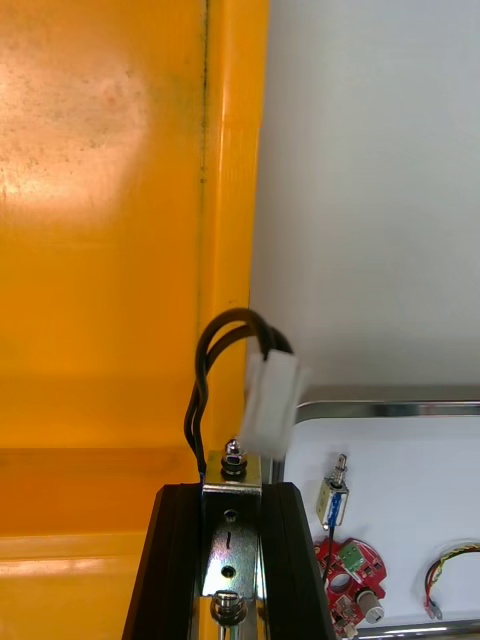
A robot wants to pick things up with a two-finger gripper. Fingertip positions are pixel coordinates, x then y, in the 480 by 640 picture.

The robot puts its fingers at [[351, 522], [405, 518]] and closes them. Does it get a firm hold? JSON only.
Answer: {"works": false, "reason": "misses"}

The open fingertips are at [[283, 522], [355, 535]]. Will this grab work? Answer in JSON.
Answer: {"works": false, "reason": "blocked"}

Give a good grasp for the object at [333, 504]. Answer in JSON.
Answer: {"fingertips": [[305, 499], [358, 499]]}

